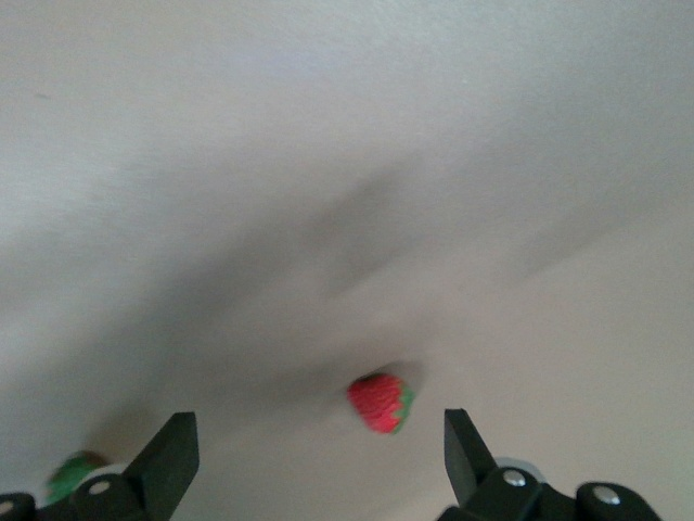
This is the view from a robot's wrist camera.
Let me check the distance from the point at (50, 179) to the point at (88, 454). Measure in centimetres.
Roughly 16.9 centimetres.

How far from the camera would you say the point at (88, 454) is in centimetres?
Roughly 25.6 centimetres.

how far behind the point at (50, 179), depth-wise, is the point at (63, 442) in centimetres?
Roughly 5.6 centimetres.

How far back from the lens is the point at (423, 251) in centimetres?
Roughly 22.3 centimetres.

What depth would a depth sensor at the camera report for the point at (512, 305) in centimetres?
Roughly 23.9 centimetres.

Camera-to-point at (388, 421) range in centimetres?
Roughly 23.2 centimetres.

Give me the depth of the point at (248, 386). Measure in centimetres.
Roughly 24.7 centimetres.

